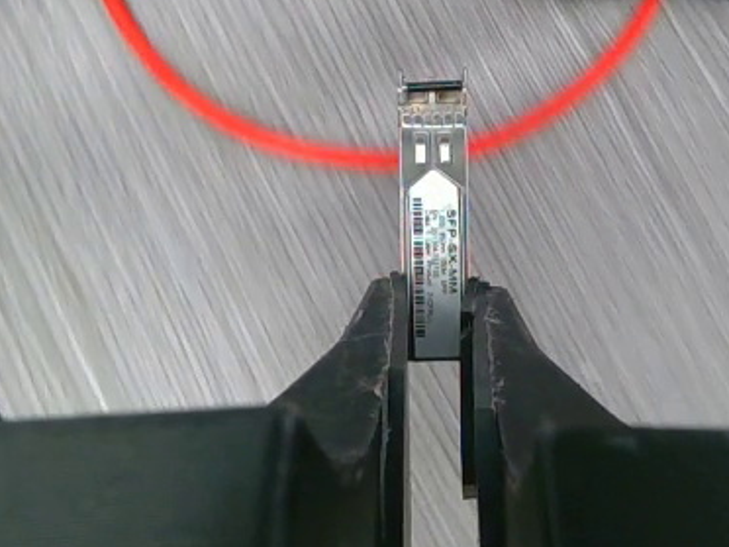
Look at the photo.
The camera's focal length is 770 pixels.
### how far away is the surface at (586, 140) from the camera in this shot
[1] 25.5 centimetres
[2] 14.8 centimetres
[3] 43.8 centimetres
[1] 25.5 centimetres

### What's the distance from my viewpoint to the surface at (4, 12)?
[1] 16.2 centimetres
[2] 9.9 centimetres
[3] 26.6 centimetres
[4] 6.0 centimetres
[3] 26.6 centimetres

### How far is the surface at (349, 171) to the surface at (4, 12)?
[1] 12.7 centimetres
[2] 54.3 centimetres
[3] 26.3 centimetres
[1] 12.7 centimetres

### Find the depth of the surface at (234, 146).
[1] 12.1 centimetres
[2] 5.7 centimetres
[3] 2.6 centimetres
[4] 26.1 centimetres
[4] 26.1 centimetres

